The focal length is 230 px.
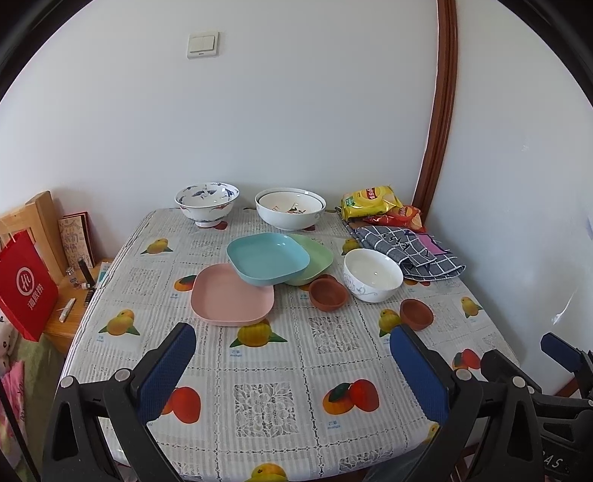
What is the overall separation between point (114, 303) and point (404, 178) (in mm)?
957

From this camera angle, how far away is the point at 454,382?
0.189 ft

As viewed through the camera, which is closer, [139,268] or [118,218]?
[139,268]

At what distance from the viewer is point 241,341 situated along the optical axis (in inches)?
12.81

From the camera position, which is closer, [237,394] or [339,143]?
[237,394]

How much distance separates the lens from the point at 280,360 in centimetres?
30.4

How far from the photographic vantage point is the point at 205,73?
508 millimetres

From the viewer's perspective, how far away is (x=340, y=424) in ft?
0.738

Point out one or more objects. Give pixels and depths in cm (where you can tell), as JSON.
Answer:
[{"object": "fruit-print tablecloth", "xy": [297, 374], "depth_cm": 28.9}, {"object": "wooden side table", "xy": [76, 298]}, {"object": "white bowl", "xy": [372, 274], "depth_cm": 46.7}, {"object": "folded checked cloth", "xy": [406, 249]}, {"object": "green plate", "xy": [316, 256], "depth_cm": 51.0}, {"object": "red bag", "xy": [23, 287]}]

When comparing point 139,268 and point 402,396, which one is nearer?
point 402,396

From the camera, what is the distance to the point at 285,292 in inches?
16.79

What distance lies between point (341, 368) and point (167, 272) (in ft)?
1.255

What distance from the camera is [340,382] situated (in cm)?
28.2

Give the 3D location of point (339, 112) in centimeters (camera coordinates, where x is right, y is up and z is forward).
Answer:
(13.4, 40.4, 64.2)

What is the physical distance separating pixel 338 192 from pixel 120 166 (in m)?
0.756

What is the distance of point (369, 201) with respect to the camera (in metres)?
0.669

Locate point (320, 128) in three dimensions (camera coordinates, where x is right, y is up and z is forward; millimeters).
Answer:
(76, 351, 661)

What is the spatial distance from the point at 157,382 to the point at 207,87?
2.358 ft
